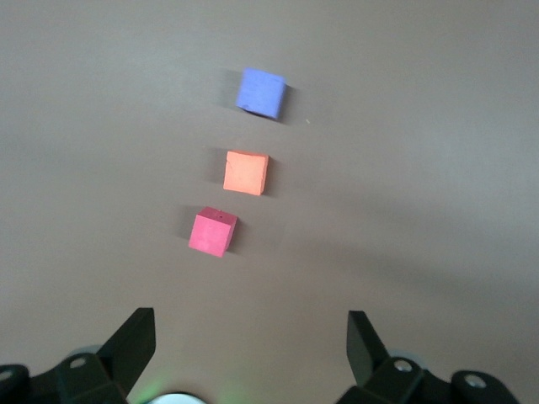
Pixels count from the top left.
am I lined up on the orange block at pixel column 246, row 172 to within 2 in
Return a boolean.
false

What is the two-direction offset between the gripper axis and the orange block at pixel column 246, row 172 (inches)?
1.2 in to the left, 3.2 in up

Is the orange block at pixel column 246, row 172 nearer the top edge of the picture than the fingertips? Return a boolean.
true

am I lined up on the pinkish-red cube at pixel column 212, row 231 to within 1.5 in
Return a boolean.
false

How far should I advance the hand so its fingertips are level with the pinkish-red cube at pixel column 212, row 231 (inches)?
14.7 in

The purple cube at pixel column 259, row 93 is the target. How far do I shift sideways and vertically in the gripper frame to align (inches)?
0.3 in to the left, 7.9 in up

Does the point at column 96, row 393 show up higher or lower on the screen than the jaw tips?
lower

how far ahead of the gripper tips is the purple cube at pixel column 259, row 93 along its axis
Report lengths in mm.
342 mm

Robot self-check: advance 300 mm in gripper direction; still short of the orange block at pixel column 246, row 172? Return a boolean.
true

